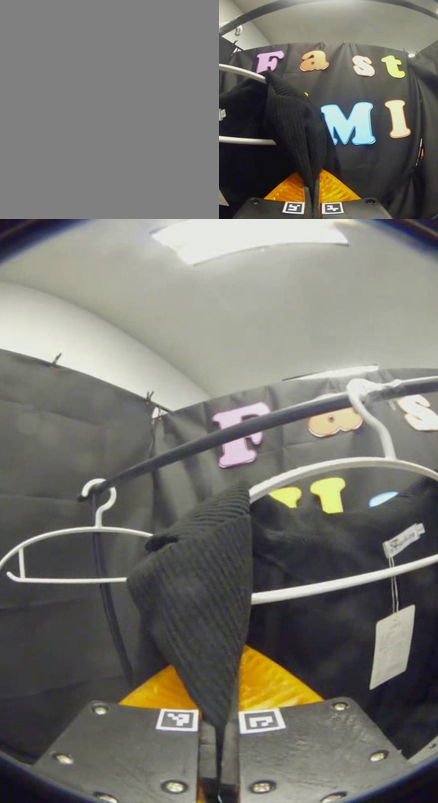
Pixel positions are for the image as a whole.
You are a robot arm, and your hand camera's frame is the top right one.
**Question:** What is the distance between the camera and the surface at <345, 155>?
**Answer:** Close to 71.9 cm.

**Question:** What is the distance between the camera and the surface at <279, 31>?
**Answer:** Close to 200.6 cm.

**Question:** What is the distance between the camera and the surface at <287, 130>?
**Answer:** Close to 10.8 cm.

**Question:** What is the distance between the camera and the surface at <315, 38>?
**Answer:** Close to 237.0 cm.

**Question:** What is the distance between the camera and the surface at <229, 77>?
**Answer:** Close to 78.0 cm.

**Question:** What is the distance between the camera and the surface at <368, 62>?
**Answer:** Close to 100.3 cm.

